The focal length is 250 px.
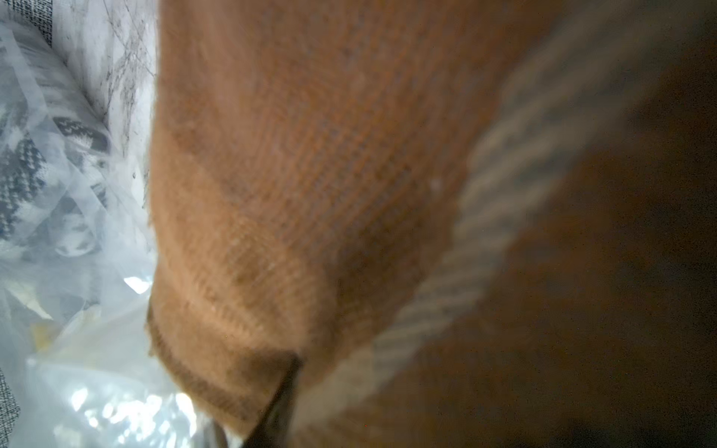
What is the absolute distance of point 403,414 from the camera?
0.058m

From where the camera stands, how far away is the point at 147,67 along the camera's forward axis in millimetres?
181

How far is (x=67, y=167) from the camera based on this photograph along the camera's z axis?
22.8 cm

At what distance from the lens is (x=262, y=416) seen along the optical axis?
0.202 feet

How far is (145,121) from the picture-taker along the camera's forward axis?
0.196 meters

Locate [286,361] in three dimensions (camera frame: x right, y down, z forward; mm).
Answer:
(-23, 46, 87)

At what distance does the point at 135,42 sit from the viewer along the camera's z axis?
0.187 metres

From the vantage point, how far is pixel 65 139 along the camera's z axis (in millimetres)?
220

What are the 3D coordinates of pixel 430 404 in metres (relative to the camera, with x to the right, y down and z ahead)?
(0.018, 0.038, 0.056)

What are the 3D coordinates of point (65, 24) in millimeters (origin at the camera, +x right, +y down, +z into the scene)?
(-316, -202, 275)

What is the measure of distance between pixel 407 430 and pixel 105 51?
1.111 ft

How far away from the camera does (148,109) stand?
18.9 cm

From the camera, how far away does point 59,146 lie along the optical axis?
0.217 meters
